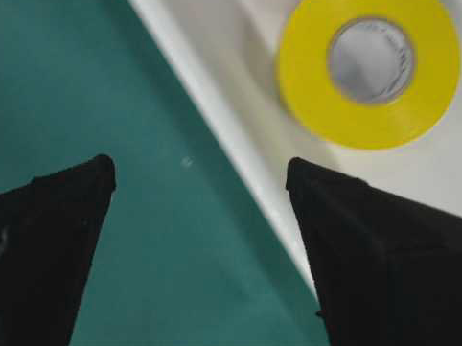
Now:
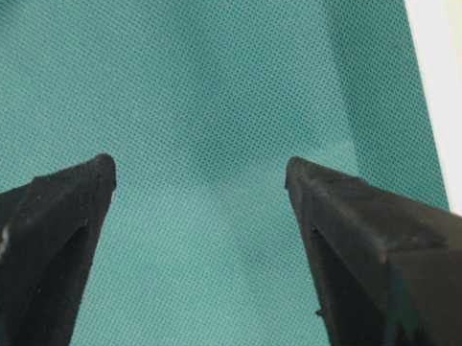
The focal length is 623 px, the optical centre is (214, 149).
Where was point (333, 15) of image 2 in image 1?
[232, 205]
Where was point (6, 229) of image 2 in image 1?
on the gripper
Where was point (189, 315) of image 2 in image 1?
out of view
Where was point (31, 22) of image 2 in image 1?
hidden
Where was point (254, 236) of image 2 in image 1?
out of view
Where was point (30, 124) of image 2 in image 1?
out of view
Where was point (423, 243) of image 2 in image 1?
on the gripper
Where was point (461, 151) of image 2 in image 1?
hidden
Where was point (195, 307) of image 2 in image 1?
out of view
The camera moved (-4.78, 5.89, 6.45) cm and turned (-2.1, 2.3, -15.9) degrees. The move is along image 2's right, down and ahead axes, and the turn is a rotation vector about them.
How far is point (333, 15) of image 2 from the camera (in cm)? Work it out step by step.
Match in image 1: (232, 205)
Lens distortion: small
Corrected for the turn = (232, 205) rotated by (2.1, -2.3, 15.9) degrees = (194, 182)
Disparity in y = 182 − 15 = 167 px
Pixels from centre = 182 − 149 = 33 px
Depth = (focal length × move down − pixels from centre × move ahead) ÷ disparity = (623 × 5.89 − 33 × 6.45) ÷ 167 = (3669.47 − 212.85) ÷ 167 = 3456.62 ÷ 167 = 20.7 cm
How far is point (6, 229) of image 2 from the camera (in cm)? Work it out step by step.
Match in image 1: it moves with the camera, so can't triangulate
Depth ≈ 9.5 cm
